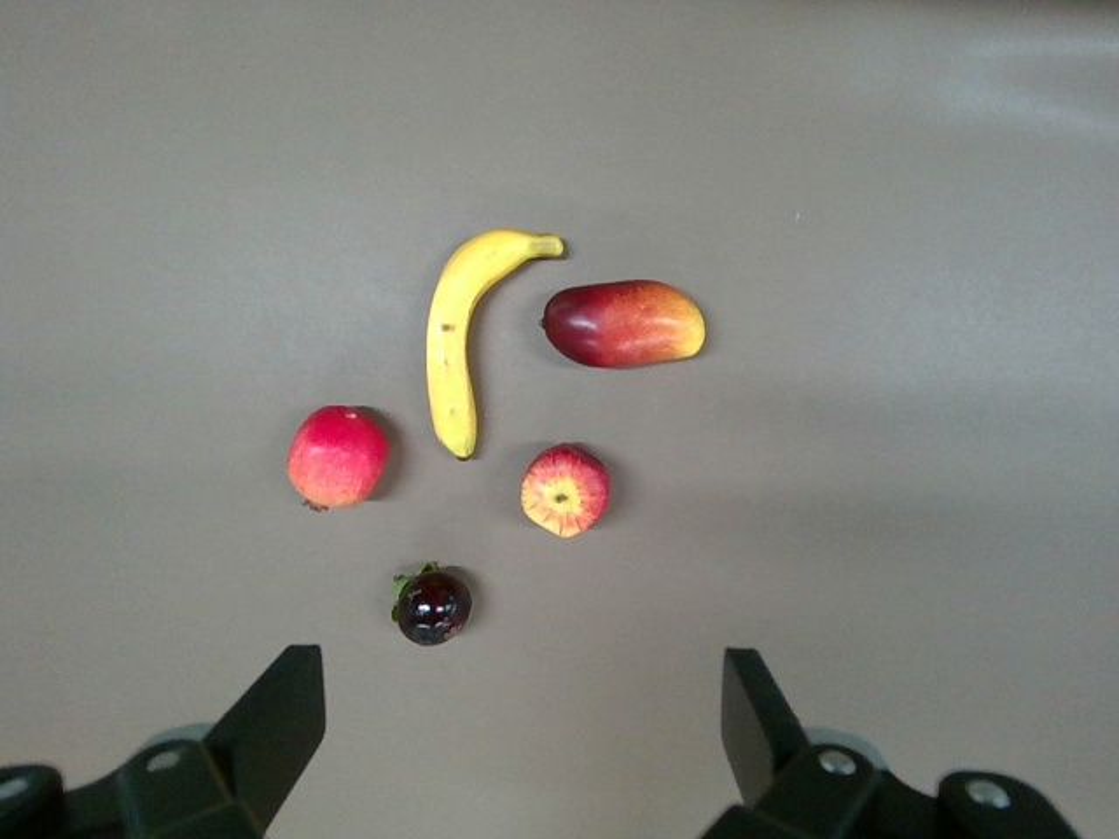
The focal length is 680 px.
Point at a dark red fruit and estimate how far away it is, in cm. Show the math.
Location: (432, 602)
Opposite edges: (397, 620), (468, 590)
Size in pixels = √((468 - 397)² + (620 - 590)²) = 77 px
Real size ≈ 6.0 cm
Depth = focal length · real size / size in pixels = 680 · 6.0 / 77 = 53.0 cm
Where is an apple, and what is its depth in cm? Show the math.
Location: (565, 488)
Opposite edges: (534, 521), (597, 458)
Size in pixels = √((597 - 534)² + (521 - 458)²) = 89 px
Real size ≈ 6.7 cm
Depth = focal length · real size / size in pixels = 680 · 6.7 / 89 = 51.2 cm
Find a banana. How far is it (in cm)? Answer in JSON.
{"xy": [492, 254], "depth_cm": 52.0}
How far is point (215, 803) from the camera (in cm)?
8.9
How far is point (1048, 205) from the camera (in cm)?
51.7
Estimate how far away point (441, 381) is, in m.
0.528
